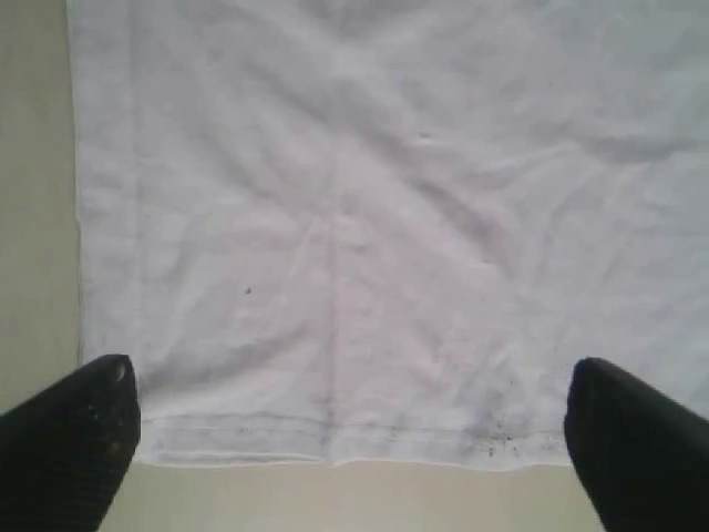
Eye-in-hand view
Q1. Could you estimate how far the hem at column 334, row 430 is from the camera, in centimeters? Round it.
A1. Around 30 cm.

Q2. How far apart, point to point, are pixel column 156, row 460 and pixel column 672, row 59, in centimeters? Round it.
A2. Around 32 cm.

